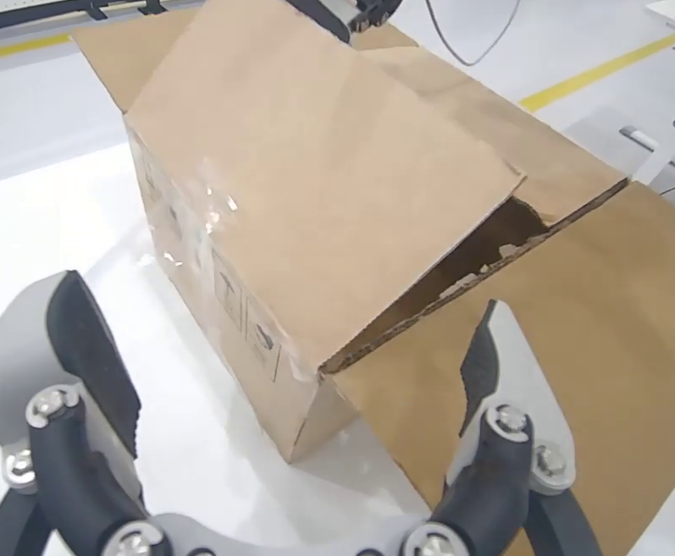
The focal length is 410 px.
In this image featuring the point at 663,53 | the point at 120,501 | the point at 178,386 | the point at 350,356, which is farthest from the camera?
the point at 663,53

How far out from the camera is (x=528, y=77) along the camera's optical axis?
236.0 centimetres

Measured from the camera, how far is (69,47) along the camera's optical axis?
1775 mm

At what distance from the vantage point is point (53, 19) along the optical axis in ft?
5.98

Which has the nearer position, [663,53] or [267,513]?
[267,513]

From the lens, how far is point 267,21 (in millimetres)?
229

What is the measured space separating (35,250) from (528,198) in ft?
1.44

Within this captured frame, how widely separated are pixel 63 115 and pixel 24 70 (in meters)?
0.43

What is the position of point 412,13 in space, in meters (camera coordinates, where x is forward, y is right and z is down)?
(2.652, 0.481, -1.704)

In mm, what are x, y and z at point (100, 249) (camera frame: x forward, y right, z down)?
(387, -242, -30)

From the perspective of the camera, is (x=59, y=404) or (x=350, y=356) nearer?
(x=59, y=404)

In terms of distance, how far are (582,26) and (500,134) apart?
3.60m

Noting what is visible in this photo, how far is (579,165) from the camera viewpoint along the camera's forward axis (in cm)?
32.2

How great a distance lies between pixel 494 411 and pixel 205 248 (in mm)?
181

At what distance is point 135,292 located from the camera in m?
0.36

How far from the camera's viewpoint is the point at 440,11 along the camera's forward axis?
9.055 ft

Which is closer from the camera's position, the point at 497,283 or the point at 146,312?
the point at 497,283

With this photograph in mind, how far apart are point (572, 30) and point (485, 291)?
3.60 metres

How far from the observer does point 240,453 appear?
30.0cm

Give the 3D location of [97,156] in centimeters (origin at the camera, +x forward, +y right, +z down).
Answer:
(46.9, -29.7, -15.3)

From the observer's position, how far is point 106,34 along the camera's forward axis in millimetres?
304

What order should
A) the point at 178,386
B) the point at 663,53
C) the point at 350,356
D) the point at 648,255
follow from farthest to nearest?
the point at 663,53 → the point at 178,386 → the point at 648,255 → the point at 350,356

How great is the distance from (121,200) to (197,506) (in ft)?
1.09
